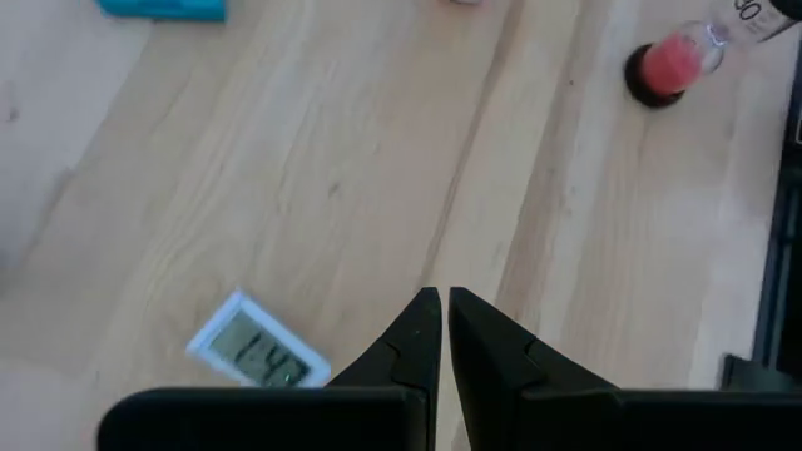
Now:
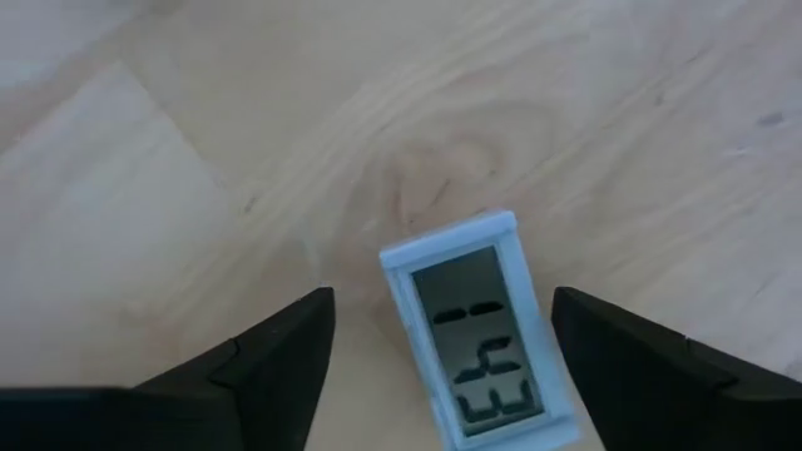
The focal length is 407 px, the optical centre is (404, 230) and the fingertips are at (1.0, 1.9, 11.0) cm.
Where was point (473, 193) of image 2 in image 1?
[212, 301]
